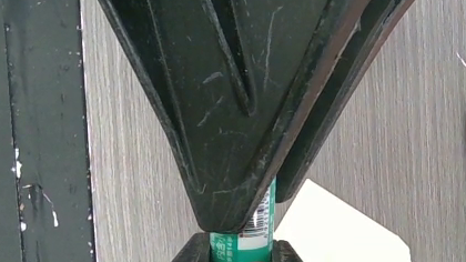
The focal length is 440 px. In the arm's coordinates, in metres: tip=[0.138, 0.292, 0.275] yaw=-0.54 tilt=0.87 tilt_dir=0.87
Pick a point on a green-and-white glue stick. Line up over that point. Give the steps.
Green-and-white glue stick: pixel (241, 257)
Where the gripper would land: (241, 248)
Gap right in the image ≈ -0.004 m
Gap up in the image ≈ 0.000 m
Image right, in the arm's axes = (cos(yaw), sin(yaw)) = (cos(-0.54), sin(-0.54)) = (0.858, -0.514)
Image up, in the arm's axes = (-sin(yaw), cos(yaw)) = (0.514, 0.858)
Move = gap right · image right + gap up · image up = -0.004 · (0.858, -0.514) + 0.000 · (0.514, 0.858) = (-0.003, 0.002) m
Target = tip + move = (0.138, 0.292) + (-0.003, 0.002) = (0.135, 0.294) m
Length of the move = √((-0.003)² + 0.002²) = 0.004 m
Lined up before the move (within 0.02 m)? 0.004 < 0.02, so yes
